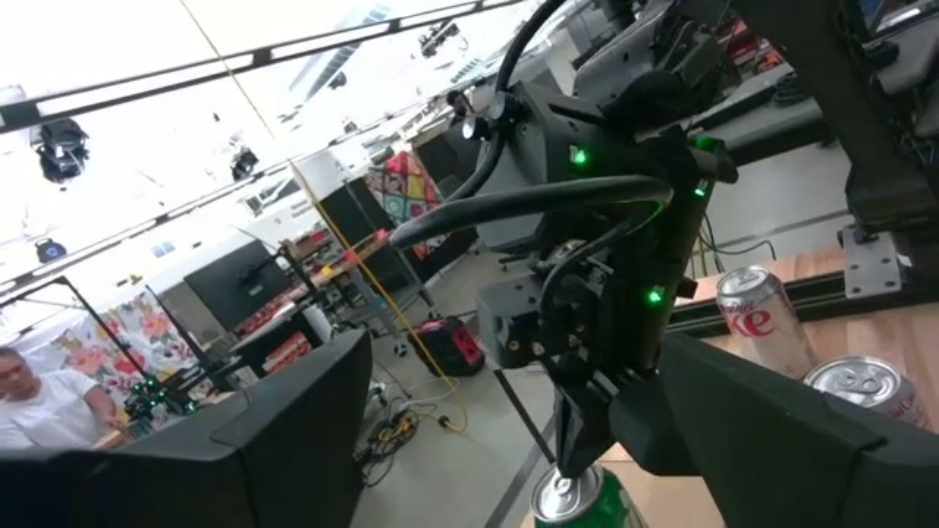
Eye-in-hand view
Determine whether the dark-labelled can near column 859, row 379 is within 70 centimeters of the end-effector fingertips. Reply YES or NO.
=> YES
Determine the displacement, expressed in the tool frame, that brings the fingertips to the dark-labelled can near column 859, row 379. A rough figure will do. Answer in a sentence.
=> Move the gripper 10 inches to the right, 5 inches down and 7 inches forward.
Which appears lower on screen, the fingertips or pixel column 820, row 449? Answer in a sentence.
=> Pixel column 820, row 449 is lower in the photo.
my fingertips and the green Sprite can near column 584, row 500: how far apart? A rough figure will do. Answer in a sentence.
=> From the end effector fingertips to the green Sprite can near column 584, row 500 it is 10 inches.
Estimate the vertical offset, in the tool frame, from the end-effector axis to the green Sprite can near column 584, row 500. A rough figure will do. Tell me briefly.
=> The gripper should go 8 inches down.
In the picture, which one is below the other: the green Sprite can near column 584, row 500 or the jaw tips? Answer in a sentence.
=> In the picture, the green Sprite can near column 584, row 500 is below the jaw tips.
